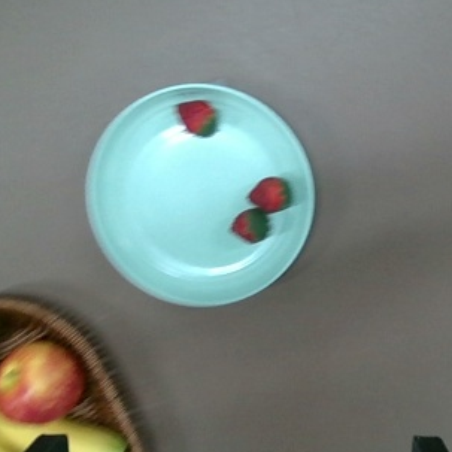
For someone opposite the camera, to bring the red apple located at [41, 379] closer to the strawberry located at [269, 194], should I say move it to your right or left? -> Left.
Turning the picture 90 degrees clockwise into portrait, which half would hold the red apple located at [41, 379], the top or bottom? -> Top.
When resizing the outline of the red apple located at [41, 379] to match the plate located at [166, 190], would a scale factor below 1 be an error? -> Yes.
